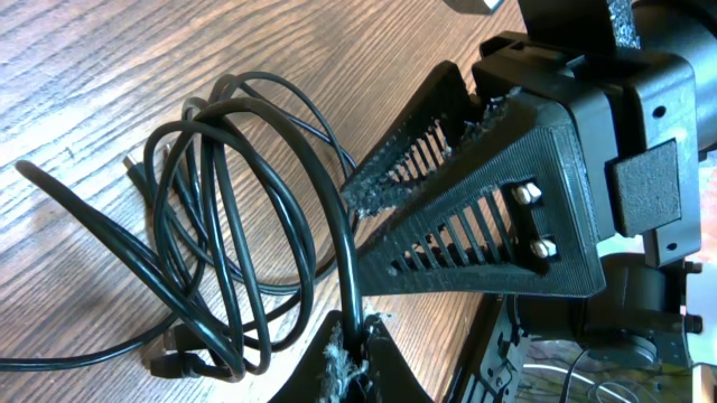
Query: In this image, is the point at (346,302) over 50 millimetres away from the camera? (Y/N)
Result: Y
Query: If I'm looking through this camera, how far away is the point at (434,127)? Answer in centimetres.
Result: 16.5 centimetres
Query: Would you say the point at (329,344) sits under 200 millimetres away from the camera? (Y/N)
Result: Y
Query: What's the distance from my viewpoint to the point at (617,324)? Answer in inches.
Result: 10.9 inches
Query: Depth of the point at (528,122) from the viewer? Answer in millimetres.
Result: 90 millimetres
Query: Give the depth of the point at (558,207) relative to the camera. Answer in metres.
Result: 0.099 metres
